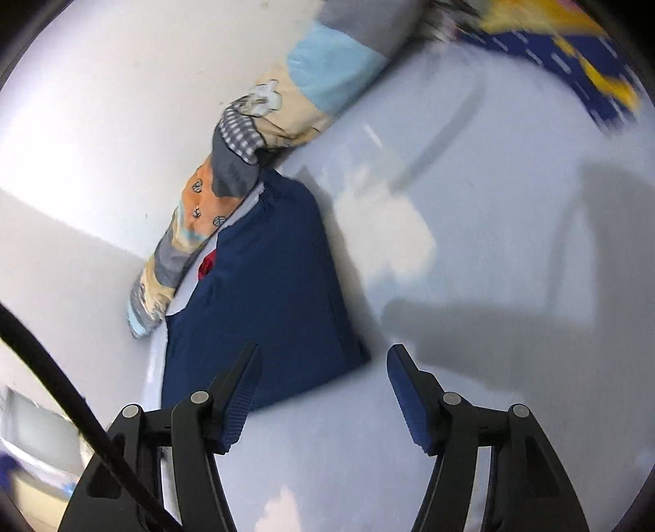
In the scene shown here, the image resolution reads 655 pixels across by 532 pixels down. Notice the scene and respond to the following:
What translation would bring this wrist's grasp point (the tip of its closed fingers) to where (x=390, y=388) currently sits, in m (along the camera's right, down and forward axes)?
(0.038, 0.027, 0.005)

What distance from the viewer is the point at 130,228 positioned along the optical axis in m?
1.149

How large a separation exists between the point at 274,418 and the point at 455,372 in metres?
0.157

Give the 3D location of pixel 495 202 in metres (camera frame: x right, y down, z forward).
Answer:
(0.107, -0.048, 0.124)

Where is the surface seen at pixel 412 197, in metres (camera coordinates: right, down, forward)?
(0.068, -0.064, 0.176)

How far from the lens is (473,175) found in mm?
141

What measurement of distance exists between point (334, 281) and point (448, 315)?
0.097 m

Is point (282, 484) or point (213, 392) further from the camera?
point (282, 484)

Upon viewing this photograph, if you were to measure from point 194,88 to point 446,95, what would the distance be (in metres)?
0.992

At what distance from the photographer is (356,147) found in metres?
0.264

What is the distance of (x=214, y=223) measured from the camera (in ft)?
1.895

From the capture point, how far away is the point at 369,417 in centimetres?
13.5

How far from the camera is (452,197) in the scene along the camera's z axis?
149 millimetres

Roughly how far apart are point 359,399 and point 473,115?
24.2cm

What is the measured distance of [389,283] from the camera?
6.45 inches

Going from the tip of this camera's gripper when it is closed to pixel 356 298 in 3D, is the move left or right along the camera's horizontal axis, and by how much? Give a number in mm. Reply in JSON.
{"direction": "right", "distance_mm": 23}

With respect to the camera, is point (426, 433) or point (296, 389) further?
point (296, 389)

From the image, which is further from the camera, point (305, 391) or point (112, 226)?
point (112, 226)

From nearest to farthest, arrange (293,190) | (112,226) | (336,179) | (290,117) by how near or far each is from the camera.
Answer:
(336,179) < (293,190) < (290,117) < (112,226)

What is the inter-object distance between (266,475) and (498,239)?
255 mm

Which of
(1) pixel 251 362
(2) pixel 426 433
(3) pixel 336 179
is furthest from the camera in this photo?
(3) pixel 336 179

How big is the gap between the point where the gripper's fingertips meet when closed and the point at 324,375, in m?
0.046

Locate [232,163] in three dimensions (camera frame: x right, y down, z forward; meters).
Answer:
(-0.174, -0.227, 0.428)

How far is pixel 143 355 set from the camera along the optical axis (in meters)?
1.073

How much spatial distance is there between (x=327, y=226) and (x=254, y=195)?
315 mm

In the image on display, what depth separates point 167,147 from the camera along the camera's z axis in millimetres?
860

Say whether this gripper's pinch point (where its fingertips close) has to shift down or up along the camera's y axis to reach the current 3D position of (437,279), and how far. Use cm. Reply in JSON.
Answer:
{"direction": "up", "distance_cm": 3.7}
